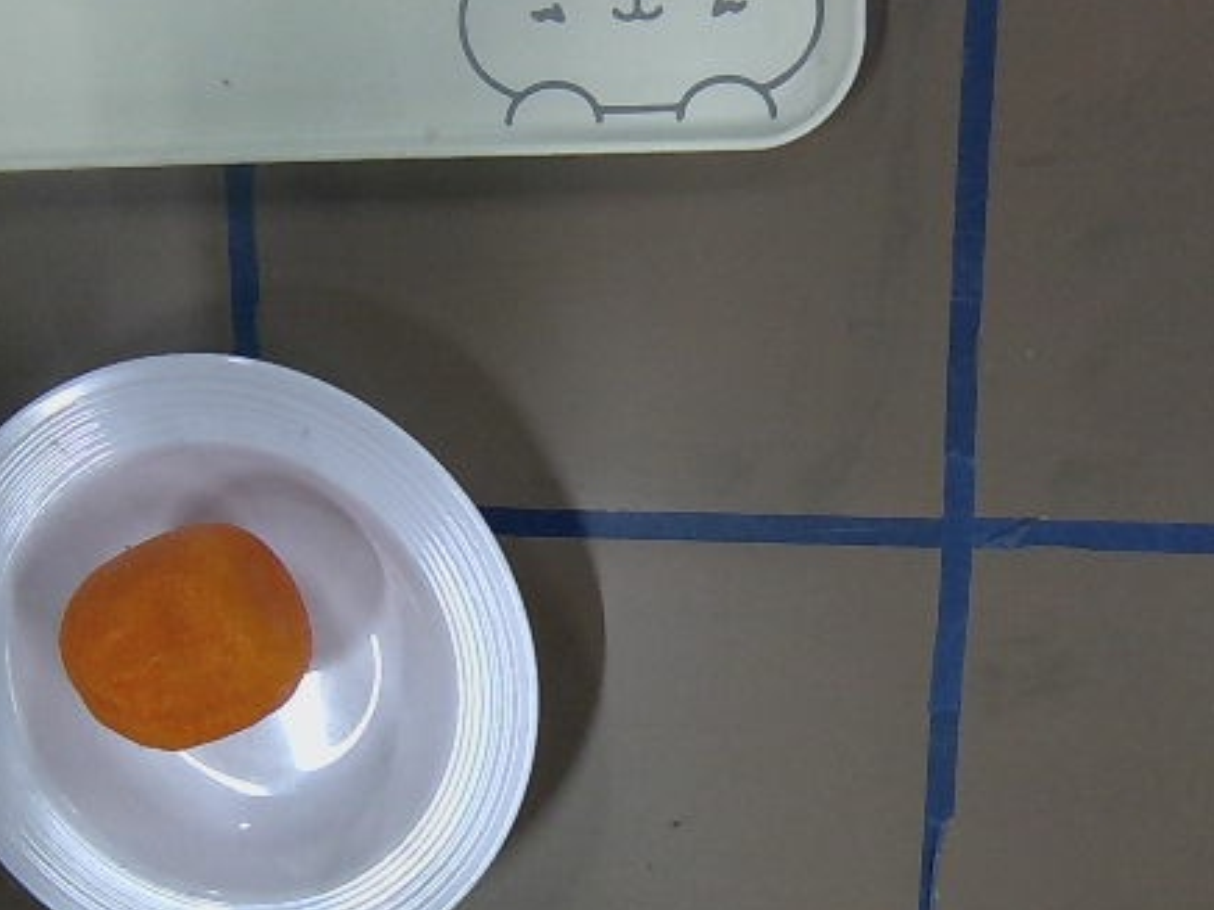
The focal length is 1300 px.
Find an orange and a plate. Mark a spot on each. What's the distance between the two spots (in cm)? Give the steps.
Orange: at (185, 638), depth ≈ 40.1 cm
Plate: at (296, 847), depth ≈ 47.2 cm
Gap across the image ≈ 8.1 cm
Depth gap = 47.2 − 40.1 = 7.1 cm
Total distance = √(gap across the image² + depth gap²) = √(8.1² + 7.1²) = 10.8 cm
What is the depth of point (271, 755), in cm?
47.6
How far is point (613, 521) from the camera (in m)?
0.45
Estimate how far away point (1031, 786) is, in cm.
44.9
